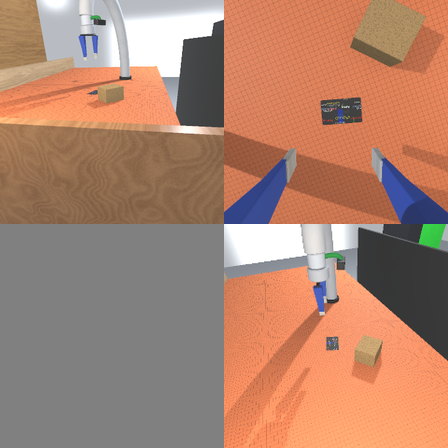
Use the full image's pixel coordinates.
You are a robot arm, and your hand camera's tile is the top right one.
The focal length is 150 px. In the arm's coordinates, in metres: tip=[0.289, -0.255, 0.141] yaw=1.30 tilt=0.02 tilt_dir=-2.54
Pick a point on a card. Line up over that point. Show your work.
Card: pixel (341, 110)
Where the gripper would land: (334, 121)
Error right in the picture ≈ 0.013 m
Error up in the picture ≈ 0.023 m
Picture right, in the arm's axes = (cos(yaw), sin(yaw)) = (cos(1.30), sin(1.30)) = (0.267, 0.964)
Picture up, in the arm's axes = (-sin(yaw), cos(yaw)) = (-0.964, 0.267)
Move = error right × picture right + error up × picture up = 0.013 × (0.267, 0.964) + 0.023 × (-0.964, 0.267) = (-0.019, 0.019) m
Goal = tip + move = (0.289, -0.255) + (-0.019, 0.019) = (0.270, -0.236) m
Distance to move = √((-0.019)² + 0.019²) = 0.027 m
Lined up before moving (within 0.02 m)? 0.027 ≥ 0.02, so no
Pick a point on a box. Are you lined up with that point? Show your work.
Box: pixel (387, 30)
Where the gripper would land: (334, 121)
Error right in the picture ≈ 0.085 m
Error up in the picture ≈ 0.164 m
Picture right, in the arm's axes = (cos(yaw), sin(yaw)) = (cos(1.30), sin(1.30)) = (0.267, 0.964)
Picture up, in the arm's axes = (-sin(yaw), cos(yaw)) = (-0.964, 0.267)
Move = error right × picture right + error up × picture up = 0.085 × (0.267, 0.964) + 0.164 × (-0.964, 0.267) = (-0.135, 0.126) m
Goal = tip + move = (0.289, -0.255) + (-0.135, 0.126) = (0.154, -0.129) m
Distance to move = √((-0.135)² + 0.126²) = 0.185 m
Lined up (within 0.02 m)? 0.185 ≥ 0.02, so no
